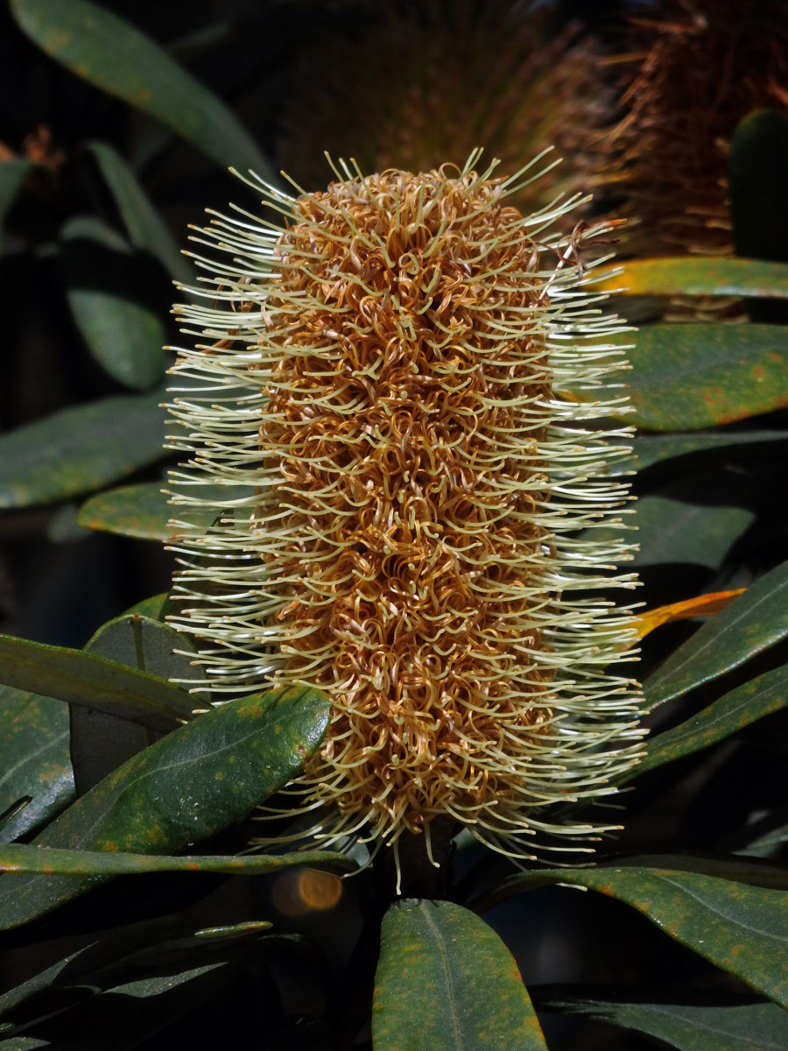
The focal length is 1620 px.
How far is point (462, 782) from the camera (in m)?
0.238
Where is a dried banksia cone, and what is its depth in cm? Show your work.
Location: (413, 498)
Opposite edges: (355, 172), (476, 835)
Span in the image = sqrt((476 - 355)^2 + (835 - 172)^2) = 674 px
Real span ≈ 10.0 cm
Depth = focal length * real span / span in the image = 1620 * 10.0 / 674 = 24.0 cm
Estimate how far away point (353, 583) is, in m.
0.239
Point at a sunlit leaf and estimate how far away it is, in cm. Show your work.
Location: (151, 511)
Opposite edges: (77, 517), (247, 494)
Span in the image = sqrt((247 - 77)^2 + (517 - 494)^2) = 172 px
Real span ≈ 3.1 cm
Depth = focal length * real span / span in the image = 1620 * 3.1 / 172 = 29.2 cm
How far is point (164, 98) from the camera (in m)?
0.365
